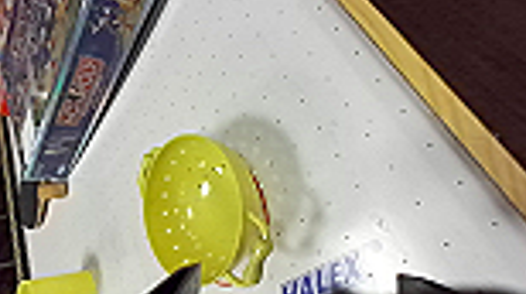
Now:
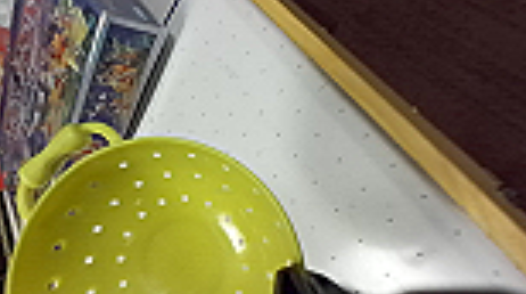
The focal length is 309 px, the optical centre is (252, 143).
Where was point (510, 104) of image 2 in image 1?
[521, 94]
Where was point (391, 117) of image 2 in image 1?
[382, 26]
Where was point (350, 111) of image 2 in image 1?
[345, 27]
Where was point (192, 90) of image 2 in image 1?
[196, 14]
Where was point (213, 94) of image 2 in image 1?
[215, 17]
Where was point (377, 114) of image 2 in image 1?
[369, 24]
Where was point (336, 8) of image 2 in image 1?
out of view
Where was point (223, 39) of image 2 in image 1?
out of view
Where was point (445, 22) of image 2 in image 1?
[468, 4]
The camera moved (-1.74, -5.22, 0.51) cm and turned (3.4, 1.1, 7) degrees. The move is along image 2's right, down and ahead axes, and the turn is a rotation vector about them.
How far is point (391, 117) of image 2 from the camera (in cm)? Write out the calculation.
In image 1: (382, 26)
Lens distortion: small
Without the rotation = (382, 26) rotated by (-3.4, -1.1, -7) degrees = (359, 33)
Disparity in y = 33 - 117 = -84 px
Pixels from centre = 33 - 143 = -110 px
Depth = (focal length * move down - pixels from centre * move ahead) / disparity = (309 * (-5.22) - (-110) * 0.51) / (-84) = (-1612.98 - (-56.1)) / (-84) = -1556.88 / (-84) = 18.5 cm
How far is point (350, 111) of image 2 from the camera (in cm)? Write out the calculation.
In image 1: (345, 27)
Lens distortion: small
Without the rotation = (345, 27) rotated by (-3.4, -1.1, -7) degrees = (323, 38)
Disparity in y = 38 - 111 = -73 px
Pixels from centre = 38 - 143 = -105 px
Depth = (focal length * move down - pixels from centre * move ahead) / disparity = (309 * (-5.22) - (-105) * 0.51) / (-73) = (-1612.98 - (-53.55)) / (-73) = -1559.43 / (-73) = 21.4 cm
